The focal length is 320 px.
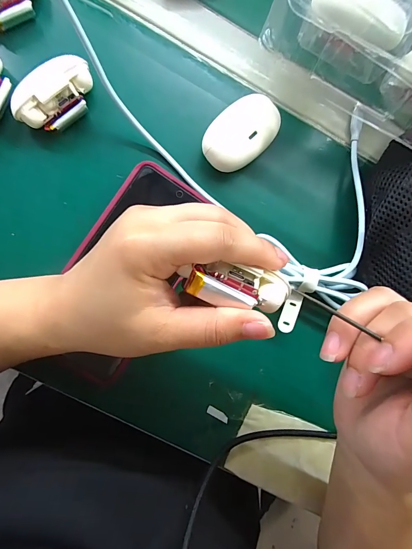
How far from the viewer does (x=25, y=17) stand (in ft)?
0.811

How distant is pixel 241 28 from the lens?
27.5cm

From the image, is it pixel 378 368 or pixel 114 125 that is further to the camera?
pixel 114 125

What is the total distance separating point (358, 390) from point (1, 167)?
290 mm

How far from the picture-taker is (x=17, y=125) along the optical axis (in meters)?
0.250

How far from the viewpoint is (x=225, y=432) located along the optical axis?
26.6 centimetres

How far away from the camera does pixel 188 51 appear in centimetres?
26.8

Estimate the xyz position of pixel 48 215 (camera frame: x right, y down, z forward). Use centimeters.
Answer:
(-12.6, -4.7, 25.2)

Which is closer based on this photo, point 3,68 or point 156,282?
point 156,282

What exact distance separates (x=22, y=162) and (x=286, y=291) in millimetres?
229

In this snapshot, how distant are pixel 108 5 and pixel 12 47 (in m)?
0.085

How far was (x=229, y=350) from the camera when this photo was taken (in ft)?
0.881

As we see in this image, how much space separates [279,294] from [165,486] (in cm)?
16.2

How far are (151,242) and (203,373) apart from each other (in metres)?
0.160

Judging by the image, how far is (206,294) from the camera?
0.509 feet

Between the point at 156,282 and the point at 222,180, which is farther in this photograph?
the point at 222,180

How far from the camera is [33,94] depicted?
8.99 inches

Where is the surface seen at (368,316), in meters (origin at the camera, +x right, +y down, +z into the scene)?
(0.083, 0.021, 0.161)

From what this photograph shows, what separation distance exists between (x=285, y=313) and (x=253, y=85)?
0.652 ft

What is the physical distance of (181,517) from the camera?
0.687 feet

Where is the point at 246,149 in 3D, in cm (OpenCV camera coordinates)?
(3.2, -9.9, 24.9)
